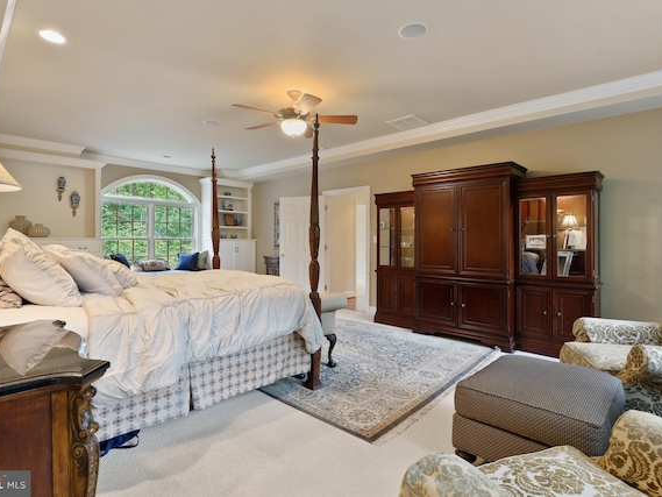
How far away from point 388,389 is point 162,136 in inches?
180

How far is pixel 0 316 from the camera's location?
1.55 m

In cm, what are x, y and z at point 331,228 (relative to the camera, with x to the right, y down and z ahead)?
(0, -37, 677)

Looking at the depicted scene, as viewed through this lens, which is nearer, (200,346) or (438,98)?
(200,346)

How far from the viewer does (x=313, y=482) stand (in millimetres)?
1782

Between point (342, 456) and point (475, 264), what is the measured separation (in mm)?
2906

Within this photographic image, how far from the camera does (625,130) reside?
3742 millimetres

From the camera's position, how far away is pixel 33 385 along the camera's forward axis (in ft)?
2.31

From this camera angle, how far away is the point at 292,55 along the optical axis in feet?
9.58

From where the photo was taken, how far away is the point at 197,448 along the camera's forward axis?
205cm

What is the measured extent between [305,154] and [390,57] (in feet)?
10.7

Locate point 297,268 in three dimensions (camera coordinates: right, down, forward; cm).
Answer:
(-66, 39, 695)

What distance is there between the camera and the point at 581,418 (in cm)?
151

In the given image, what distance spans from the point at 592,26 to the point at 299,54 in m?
2.12

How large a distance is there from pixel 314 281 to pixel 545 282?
8.44ft

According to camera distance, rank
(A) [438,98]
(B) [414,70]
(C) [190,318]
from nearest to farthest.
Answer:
(C) [190,318] < (B) [414,70] < (A) [438,98]

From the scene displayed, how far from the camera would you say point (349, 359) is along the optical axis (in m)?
3.58

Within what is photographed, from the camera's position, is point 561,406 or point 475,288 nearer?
point 561,406

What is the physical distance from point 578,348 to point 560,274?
1784 mm

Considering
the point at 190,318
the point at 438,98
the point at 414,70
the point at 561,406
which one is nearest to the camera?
the point at 561,406

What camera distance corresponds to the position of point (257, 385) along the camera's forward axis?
2.59 m

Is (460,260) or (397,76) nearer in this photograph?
(397,76)

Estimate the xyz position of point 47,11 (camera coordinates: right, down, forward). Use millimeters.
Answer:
(-1879, -1570, 2317)
